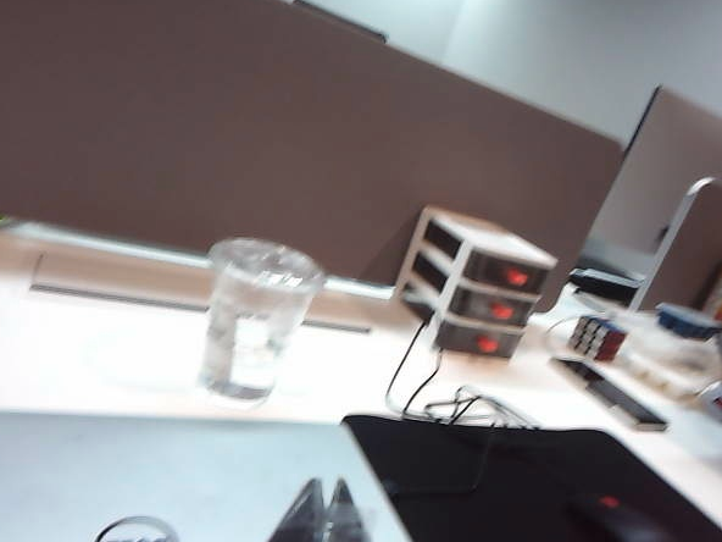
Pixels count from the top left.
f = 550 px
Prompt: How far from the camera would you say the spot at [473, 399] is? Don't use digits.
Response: Sixty-two centimetres.

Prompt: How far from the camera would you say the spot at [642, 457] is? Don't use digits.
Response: Sixty-two centimetres.

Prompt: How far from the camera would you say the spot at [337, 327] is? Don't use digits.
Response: Seventy centimetres.

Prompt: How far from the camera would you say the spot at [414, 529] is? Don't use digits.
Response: Thirty-eight centimetres.

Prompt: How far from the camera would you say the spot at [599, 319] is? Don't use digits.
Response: Ninety-one centimetres.

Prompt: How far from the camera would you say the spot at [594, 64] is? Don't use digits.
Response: One hundred ninety-three centimetres.

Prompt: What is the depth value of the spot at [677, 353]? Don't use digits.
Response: Ninety-one centimetres.

